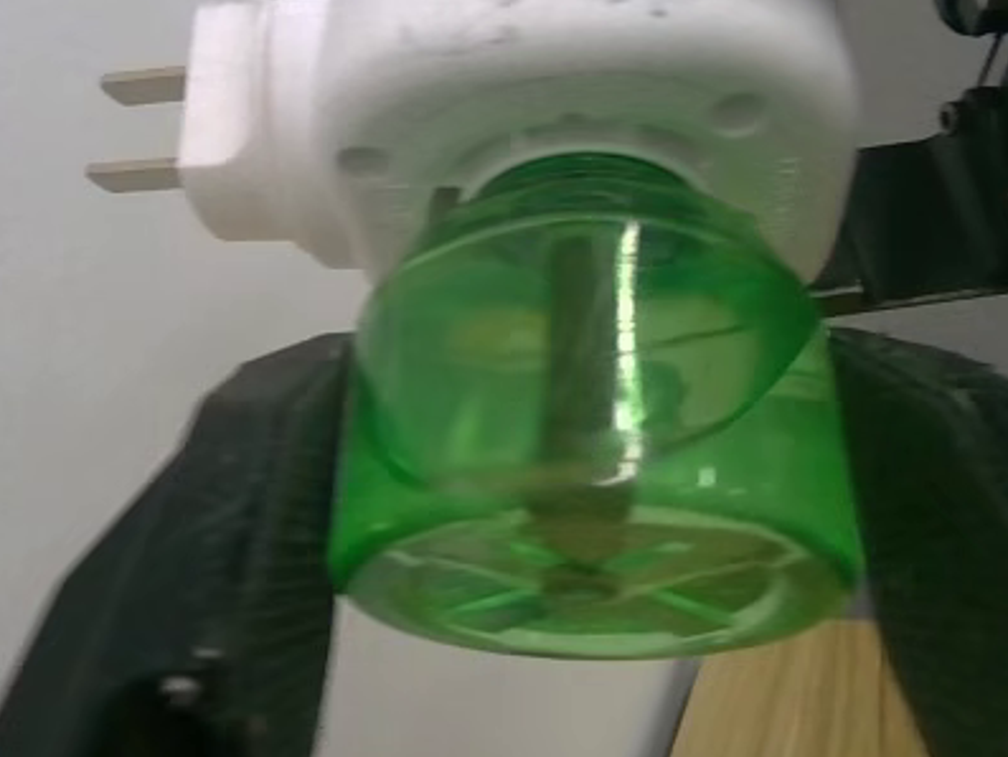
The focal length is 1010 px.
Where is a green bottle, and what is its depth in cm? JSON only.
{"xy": [592, 445], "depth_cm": 7.0}
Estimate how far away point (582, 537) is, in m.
0.072
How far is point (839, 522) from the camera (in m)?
0.074
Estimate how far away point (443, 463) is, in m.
0.071
